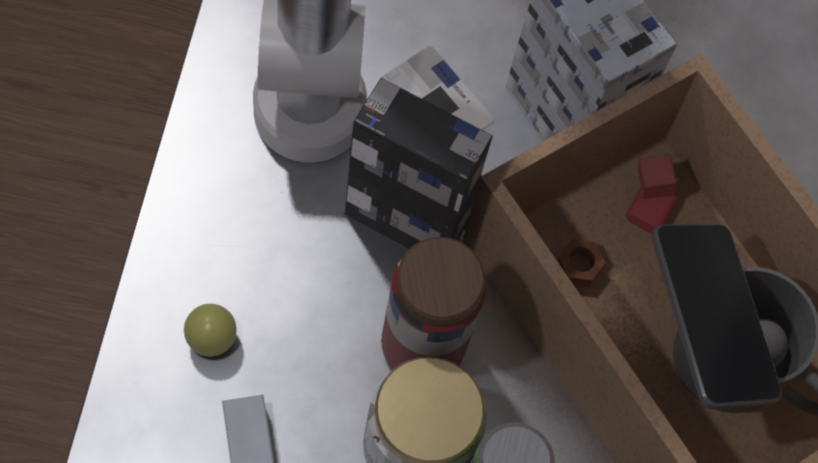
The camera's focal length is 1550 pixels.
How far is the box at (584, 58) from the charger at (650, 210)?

166 millimetres

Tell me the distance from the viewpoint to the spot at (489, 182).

1117 millimetres

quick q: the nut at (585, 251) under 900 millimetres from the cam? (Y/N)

N

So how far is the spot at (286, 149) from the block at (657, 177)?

291 millimetres

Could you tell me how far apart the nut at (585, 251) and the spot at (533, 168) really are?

112 millimetres

